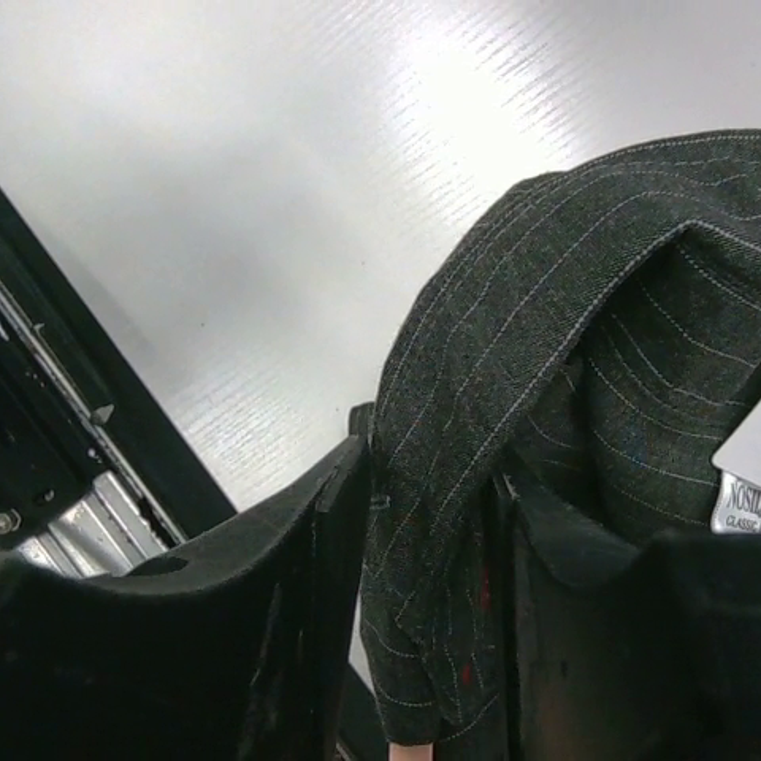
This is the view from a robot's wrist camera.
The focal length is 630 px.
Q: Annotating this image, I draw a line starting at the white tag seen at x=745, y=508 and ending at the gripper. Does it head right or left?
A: left
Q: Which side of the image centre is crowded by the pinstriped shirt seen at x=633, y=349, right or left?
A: right
